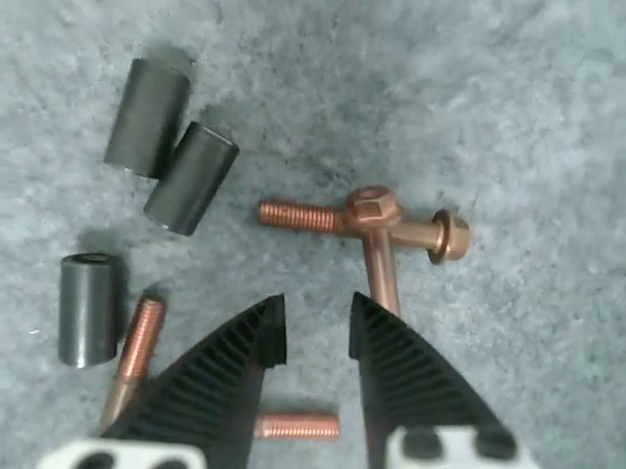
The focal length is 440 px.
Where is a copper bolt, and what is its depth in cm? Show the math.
Position in the image: (147, 321)
Endpoints: (119, 362), (147, 371)
Size in the image = √((147 - 119)² + (371 - 362)²) = 29 px
Actual size ≈ 1.0 cm
Depth = focal length × actual size / size in the image = 440 × 1.0 / 29 = 15.2 cm
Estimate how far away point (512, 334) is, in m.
0.181
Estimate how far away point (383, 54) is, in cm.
15.9
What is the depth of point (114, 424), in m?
0.080
